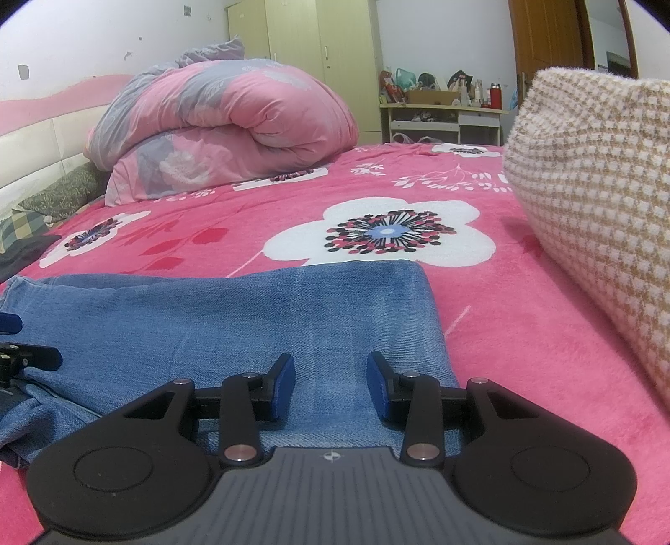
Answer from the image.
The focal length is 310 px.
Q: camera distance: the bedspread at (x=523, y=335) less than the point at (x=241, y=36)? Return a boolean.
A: true
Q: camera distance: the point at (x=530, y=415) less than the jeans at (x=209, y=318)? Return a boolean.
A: true
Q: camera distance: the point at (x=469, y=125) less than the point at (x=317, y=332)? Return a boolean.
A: false
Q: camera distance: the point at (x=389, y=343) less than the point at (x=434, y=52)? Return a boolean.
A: true
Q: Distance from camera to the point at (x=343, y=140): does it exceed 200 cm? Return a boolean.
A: false
